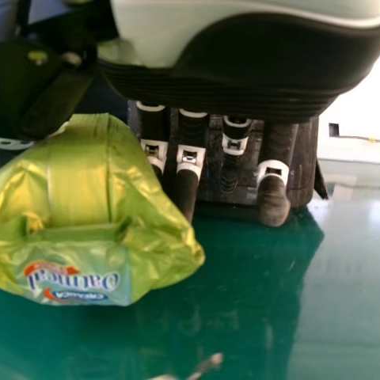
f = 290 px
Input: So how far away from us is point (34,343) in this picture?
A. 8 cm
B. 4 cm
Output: A
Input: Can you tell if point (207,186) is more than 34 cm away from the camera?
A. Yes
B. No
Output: B
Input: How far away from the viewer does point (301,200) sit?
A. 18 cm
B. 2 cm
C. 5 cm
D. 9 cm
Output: A
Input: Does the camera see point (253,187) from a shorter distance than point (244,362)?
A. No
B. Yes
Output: A
